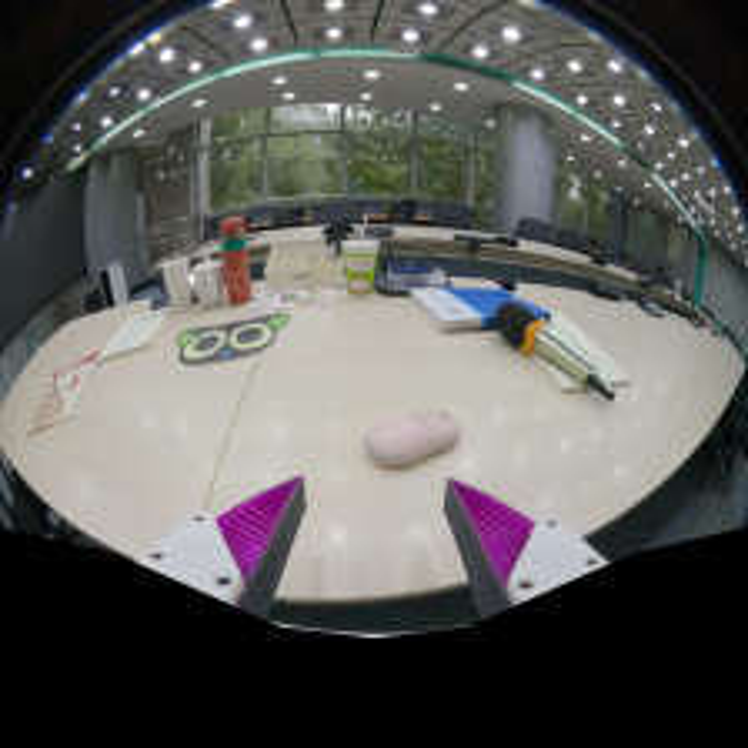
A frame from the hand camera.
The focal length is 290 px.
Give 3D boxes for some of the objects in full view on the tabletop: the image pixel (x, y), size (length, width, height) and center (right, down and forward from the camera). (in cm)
pink computer mouse: [402, 439]; [9.6, 4.3, 2.9]; [4.3, 6.8, 29.4] cm

